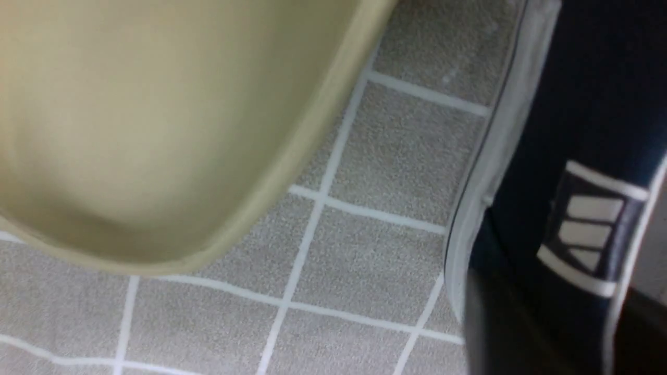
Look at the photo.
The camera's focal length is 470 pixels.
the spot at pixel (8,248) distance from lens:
6.0 inches.
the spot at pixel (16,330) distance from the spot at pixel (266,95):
4.9 inches.
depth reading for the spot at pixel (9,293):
6.2 inches.
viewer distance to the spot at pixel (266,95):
4.7 inches.
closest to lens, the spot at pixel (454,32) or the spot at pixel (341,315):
The spot at pixel (454,32).
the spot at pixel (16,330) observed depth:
6.4 inches.
